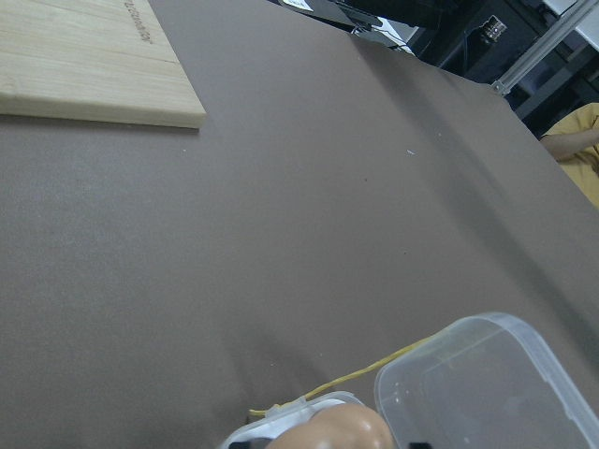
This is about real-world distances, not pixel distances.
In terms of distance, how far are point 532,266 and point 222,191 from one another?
45.1cm

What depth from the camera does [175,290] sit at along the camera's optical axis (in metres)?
0.266

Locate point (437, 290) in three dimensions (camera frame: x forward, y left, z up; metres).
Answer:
(0.424, -0.134, -0.062)

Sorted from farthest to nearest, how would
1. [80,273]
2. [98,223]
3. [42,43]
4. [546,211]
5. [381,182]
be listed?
[546,211], [381,182], [42,43], [98,223], [80,273]

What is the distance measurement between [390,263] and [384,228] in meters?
0.044

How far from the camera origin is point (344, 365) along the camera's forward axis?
30.4 cm

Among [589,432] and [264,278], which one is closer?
[589,432]

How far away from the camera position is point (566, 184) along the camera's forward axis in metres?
0.955

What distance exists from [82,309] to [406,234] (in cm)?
32.2

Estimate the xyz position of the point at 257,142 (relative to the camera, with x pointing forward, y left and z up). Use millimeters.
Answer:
(408, 39, 79)

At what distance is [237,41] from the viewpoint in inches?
20.03

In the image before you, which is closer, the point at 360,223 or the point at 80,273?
the point at 80,273

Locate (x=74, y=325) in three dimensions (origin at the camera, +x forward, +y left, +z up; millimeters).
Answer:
(222, 115, -50)

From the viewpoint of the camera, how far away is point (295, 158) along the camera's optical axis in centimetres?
42.7

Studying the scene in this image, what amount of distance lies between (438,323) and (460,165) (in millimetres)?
347

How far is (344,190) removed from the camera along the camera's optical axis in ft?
1.449

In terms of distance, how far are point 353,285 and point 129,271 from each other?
0.586ft

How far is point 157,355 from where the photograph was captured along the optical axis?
236mm

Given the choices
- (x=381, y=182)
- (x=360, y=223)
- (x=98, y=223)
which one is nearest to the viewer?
(x=98, y=223)

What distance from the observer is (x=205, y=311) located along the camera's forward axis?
26.9cm

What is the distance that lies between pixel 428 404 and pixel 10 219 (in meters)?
0.248

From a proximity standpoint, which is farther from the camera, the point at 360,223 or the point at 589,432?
the point at 360,223

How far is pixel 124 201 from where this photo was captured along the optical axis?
0.936 ft
